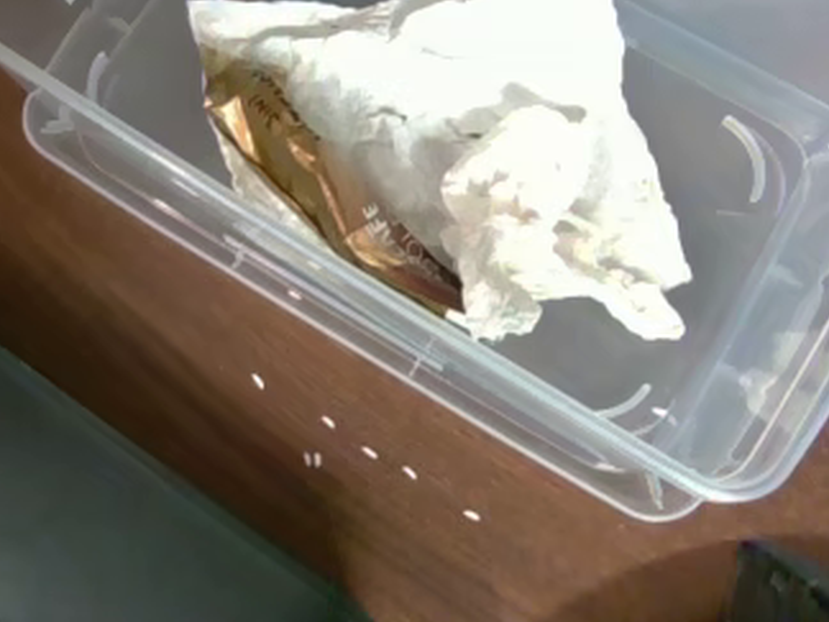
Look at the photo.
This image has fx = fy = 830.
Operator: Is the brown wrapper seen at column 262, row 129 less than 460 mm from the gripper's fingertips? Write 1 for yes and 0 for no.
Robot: 1
